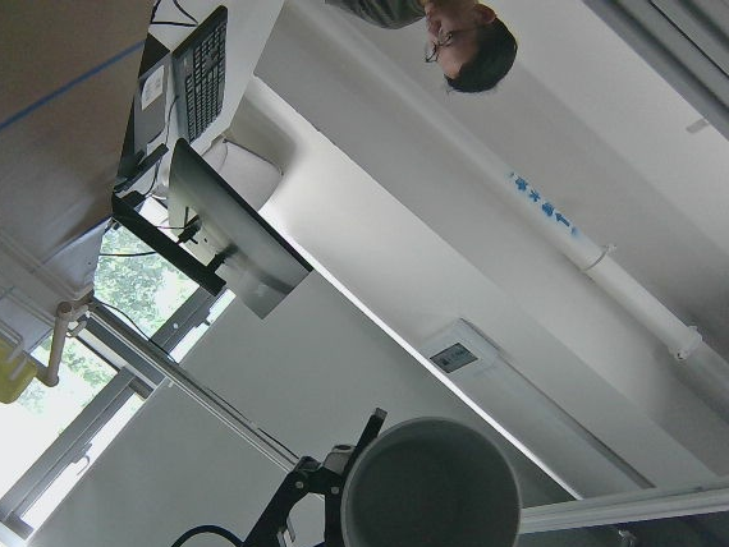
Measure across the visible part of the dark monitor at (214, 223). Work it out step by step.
Actual size ≈ 31.1 cm
Edge pixels: (170, 179), (285, 294)
Size in the image = √((285 - 170)² + (294 - 179)²) = 163 px
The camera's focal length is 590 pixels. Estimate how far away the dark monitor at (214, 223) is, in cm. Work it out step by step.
Distance = focal length × actual size / size in the image = 590 × 31.1 / 163 = 112.6 cm
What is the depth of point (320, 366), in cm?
286.2
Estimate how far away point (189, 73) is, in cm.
117.1
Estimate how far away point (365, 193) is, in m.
2.43
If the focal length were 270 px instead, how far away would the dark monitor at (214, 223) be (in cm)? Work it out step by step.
Distance = focal length × actual size / size in the image = 270 × 31.1 / 163 = 51.5 cm
